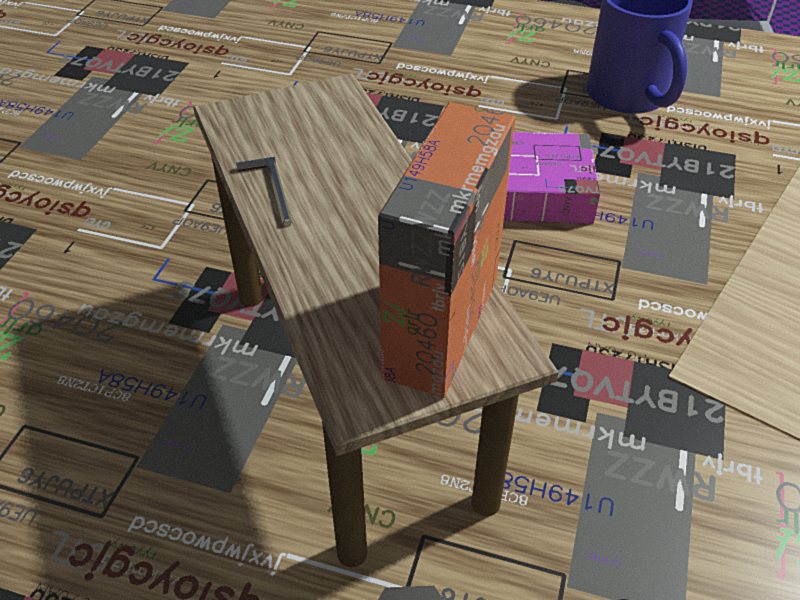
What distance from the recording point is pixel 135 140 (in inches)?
25.56

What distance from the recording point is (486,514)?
1.388ft

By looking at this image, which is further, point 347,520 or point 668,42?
point 668,42

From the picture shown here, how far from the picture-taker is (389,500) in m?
0.43

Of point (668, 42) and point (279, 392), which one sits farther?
point (668, 42)

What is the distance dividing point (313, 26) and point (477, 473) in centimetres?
51.4

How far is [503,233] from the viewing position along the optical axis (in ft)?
1.88

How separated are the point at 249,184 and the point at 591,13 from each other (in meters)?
0.51

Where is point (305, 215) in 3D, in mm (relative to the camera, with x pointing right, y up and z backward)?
(-44, 39, -388)

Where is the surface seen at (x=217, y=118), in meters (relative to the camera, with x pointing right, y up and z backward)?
(-0.096, 0.096, -0.442)

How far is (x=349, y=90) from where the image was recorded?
46.1cm

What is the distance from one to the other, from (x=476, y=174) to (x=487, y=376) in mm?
85

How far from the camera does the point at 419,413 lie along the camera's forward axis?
0.31 metres

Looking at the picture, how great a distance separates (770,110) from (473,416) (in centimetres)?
39.9

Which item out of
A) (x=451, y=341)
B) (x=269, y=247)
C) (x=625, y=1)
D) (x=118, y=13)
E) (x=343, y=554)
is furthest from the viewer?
(x=118, y=13)

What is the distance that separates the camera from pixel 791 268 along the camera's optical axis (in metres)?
0.55

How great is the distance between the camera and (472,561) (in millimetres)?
407

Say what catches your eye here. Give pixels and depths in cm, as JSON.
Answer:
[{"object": "hex key", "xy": [275, 183], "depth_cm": 39.8}, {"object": "mug", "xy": [639, 55], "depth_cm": 63.9}]
